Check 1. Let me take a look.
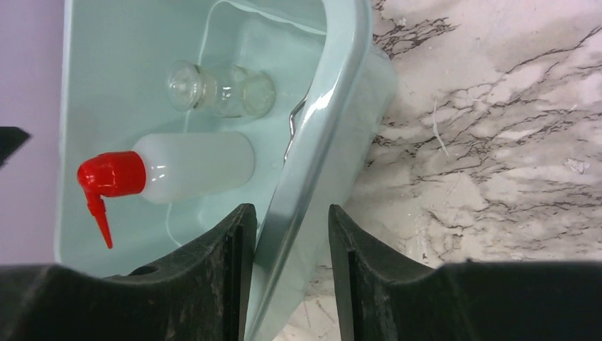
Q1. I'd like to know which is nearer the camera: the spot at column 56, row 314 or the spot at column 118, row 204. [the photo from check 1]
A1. spot at column 56, row 314

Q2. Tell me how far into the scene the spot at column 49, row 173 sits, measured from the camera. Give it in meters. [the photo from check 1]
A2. 0.499

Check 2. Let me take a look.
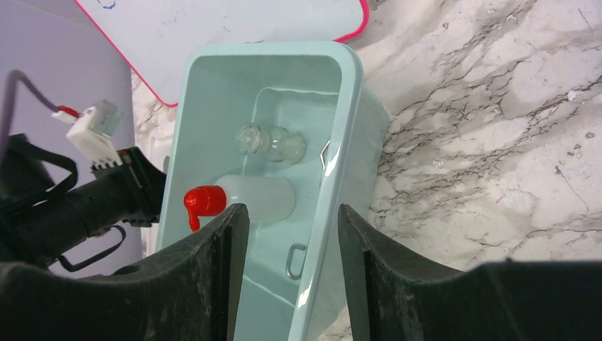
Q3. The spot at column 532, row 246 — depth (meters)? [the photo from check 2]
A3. 0.272

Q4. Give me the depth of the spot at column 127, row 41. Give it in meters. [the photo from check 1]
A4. 0.237

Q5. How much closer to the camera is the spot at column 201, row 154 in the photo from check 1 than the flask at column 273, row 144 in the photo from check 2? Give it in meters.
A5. 0.107

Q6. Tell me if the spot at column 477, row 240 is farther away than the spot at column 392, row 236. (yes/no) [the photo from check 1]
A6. no

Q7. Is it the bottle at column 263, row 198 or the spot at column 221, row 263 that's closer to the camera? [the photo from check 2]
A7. spot at column 221, row 263

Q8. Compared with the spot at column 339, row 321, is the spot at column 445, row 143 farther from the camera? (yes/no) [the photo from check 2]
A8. no

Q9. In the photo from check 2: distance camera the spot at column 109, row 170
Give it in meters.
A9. 0.355

